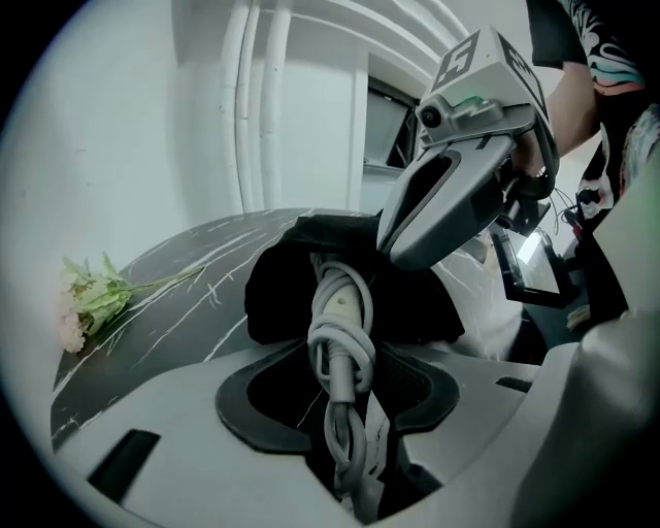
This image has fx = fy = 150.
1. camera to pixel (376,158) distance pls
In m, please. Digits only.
1.536
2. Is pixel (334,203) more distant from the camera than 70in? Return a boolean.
false
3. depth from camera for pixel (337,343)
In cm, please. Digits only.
9.2
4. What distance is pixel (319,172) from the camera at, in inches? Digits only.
33.3
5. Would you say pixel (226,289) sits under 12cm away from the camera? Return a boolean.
false
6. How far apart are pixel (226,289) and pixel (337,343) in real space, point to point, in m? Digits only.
0.166
